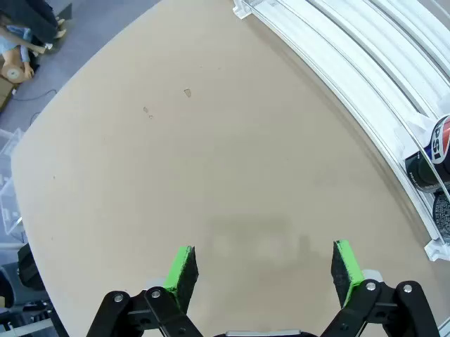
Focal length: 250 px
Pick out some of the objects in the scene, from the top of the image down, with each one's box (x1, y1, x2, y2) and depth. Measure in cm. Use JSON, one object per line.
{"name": "white metal rack", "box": [233, 0, 450, 260], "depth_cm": 22.6}
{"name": "Pepsi can", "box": [405, 116, 450, 192], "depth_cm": 17.8}
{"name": "clear plastic bin", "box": [0, 128, 23, 190], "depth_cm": 142.0}
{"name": "clear plastic bin", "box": [0, 179, 24, 235], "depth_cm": 138.3}
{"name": "black mesh object", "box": [18, 244, 45, 291], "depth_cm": 106.0}

